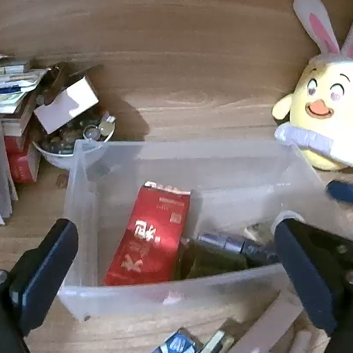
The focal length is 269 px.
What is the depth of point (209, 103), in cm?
42.2
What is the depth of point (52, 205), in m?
0.290
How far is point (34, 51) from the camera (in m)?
0.299
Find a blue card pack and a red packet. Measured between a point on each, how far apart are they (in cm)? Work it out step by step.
Blue card pack: pixel (168, 351), depth: about 17.5 cm
Red packet: pixel (148, 237), depth: about 25.1 cm
Offset in the image plane: about 8.3 cm
Depth offset = 25.1 - 17.5 = 7.6 cm
Straight-line distance = sqrt(offset in the image plane^2 + depth offset^2) = sqrt(8.3^2 + 7.6^2) = 11.3 cm
